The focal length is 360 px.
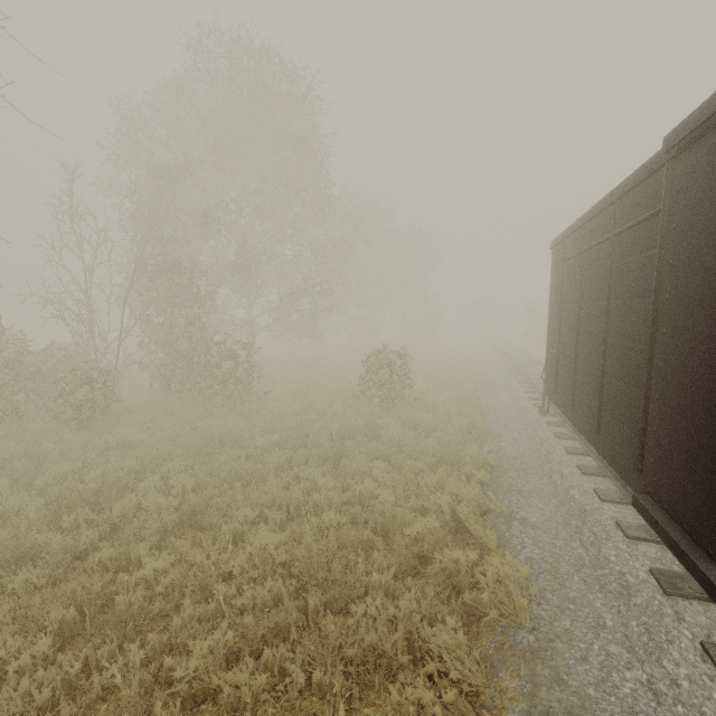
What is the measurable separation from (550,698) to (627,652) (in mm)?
1013

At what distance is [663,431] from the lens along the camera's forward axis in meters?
3.50

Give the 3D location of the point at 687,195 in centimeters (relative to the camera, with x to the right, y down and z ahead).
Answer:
(298, -147, 324)

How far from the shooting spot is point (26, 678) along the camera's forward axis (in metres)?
3.22

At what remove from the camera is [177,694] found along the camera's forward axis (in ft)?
11.5

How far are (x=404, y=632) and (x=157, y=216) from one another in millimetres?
14860

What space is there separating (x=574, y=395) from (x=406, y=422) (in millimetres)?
6059

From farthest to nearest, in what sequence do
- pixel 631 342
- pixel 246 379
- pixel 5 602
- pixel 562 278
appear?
pixel 246 379 > pixel 562 278 > pixel 5 602 > pixel 631 342

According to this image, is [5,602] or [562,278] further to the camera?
[562,278]

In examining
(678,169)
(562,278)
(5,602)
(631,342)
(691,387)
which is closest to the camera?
(691,387)

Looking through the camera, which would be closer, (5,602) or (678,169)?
(678,169)

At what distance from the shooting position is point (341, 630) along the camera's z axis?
3811 mm

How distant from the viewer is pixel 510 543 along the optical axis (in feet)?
17.3

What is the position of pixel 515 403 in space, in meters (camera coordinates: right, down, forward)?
(5.66, 1.63, 12.88)

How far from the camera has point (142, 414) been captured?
13.3 metres

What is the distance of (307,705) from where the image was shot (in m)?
3.55

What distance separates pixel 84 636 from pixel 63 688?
2.13 ft

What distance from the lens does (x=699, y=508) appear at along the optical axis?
2934 millimetres

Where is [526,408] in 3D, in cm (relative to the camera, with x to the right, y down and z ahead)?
(555, 168, 1180)

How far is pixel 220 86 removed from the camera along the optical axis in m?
16.0

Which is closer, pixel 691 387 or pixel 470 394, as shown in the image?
pixel 691 387

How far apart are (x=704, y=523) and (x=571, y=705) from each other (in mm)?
1915

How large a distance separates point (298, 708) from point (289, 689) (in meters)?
0.17
